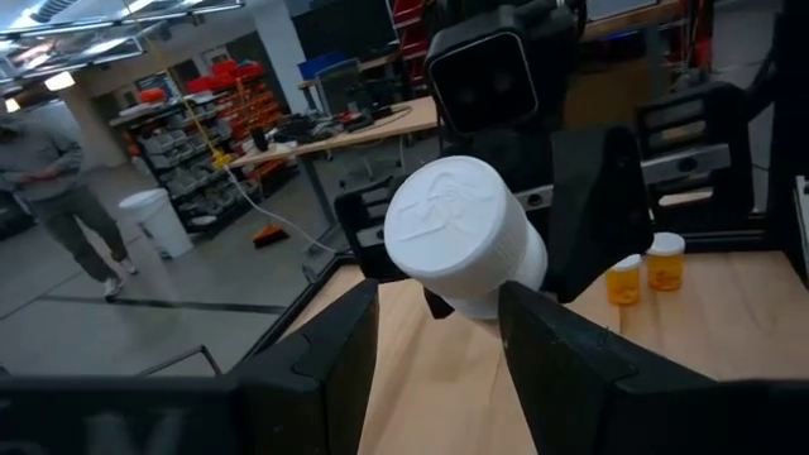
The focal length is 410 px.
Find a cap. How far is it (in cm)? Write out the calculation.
Location: (450, 228)
Edge pixels: (407, 179), (507, 278)
Span in pixels = √((507 − 407)² + (278 − 179)²) = 141 px
Real span ≈ 3.6 cm
Distance from the camera = focal length × real span ÷ span in pixels = 410 × 3.6 ÷ 141 = 10.5 cm
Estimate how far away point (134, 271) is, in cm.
363.6
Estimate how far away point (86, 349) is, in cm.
265.6
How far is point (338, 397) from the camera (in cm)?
6.4
